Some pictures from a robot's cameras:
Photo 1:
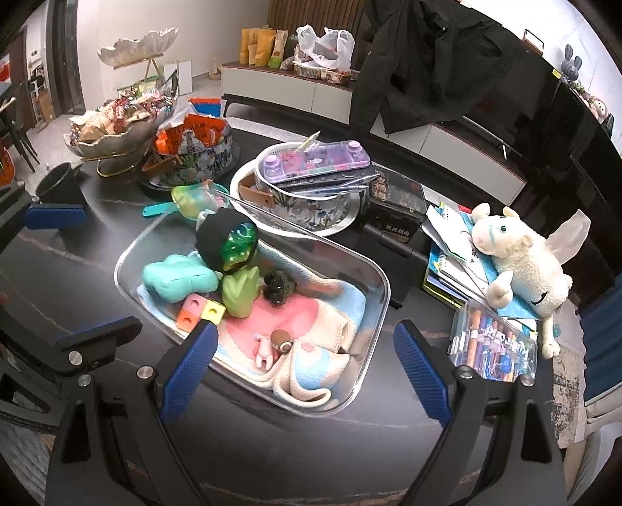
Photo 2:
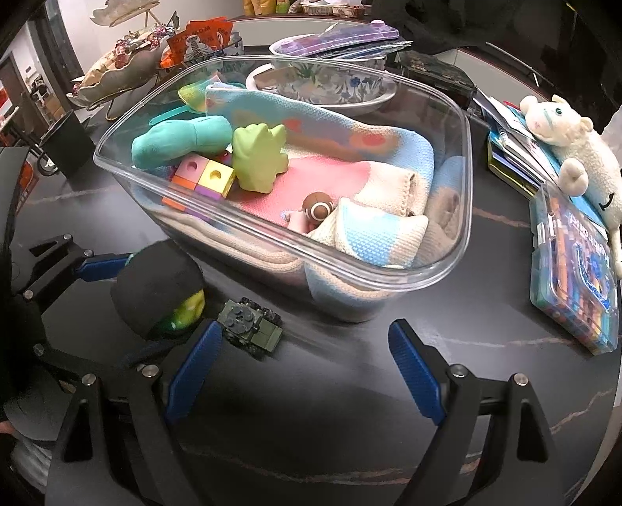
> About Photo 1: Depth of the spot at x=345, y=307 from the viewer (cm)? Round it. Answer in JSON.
{"estimate_cm": 24}
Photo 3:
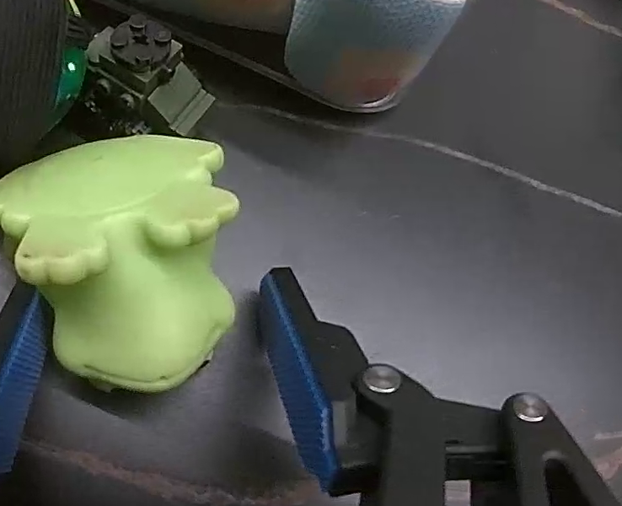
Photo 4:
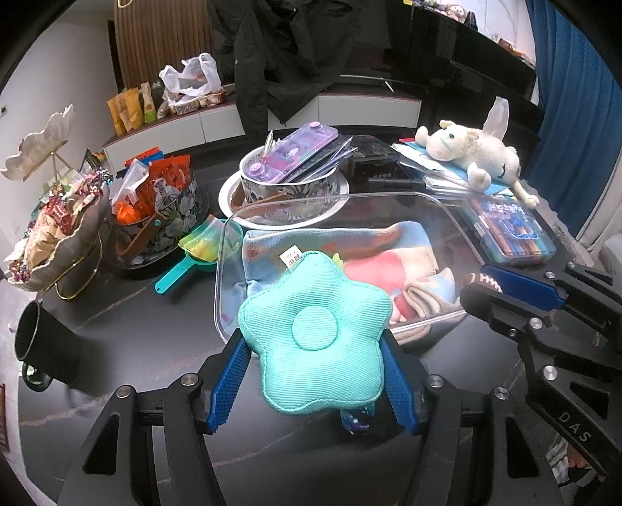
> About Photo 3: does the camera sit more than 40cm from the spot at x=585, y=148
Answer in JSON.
{"estimate": false}
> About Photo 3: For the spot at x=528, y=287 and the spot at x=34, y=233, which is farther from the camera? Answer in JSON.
{"estimate": "spot at x=528, y=287"}
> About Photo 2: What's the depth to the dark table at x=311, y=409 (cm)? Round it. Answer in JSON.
{"estimate_cm": 13}
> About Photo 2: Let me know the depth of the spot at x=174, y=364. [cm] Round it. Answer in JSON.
{"estimate_cm": 7}
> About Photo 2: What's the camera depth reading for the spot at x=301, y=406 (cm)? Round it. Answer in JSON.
{"estimate_cm": 13}
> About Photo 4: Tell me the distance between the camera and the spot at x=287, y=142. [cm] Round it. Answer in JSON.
{"estimate_cm": 34}
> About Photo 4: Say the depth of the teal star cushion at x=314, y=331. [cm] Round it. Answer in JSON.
{"estimate_cm": 11}
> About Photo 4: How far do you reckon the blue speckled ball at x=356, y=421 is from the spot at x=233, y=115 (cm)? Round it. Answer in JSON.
{"estimate_cm": 131}
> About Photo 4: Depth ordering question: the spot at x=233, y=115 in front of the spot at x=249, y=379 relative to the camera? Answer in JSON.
{"estimate": false}
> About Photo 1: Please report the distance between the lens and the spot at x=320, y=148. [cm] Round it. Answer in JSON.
{"estimate_cm": 35}
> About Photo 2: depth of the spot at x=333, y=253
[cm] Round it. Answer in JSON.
{"estimate_cm": 8}
